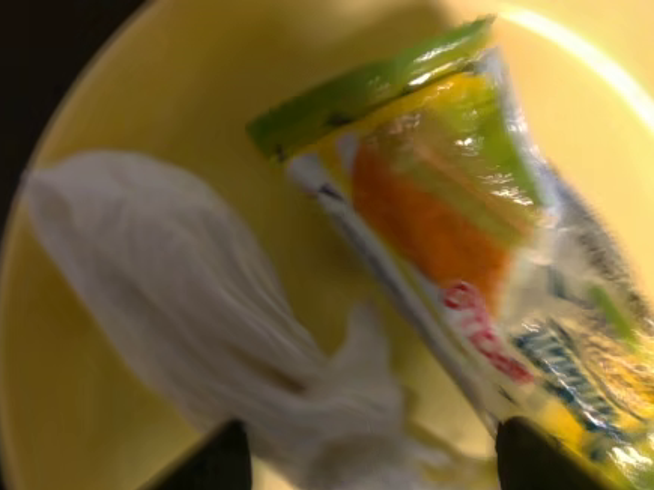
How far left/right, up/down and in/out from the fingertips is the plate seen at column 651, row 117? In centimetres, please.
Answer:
right 7.4 cm, up 5.3 cm, forward 5.9 cm
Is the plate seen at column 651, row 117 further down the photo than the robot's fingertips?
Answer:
no
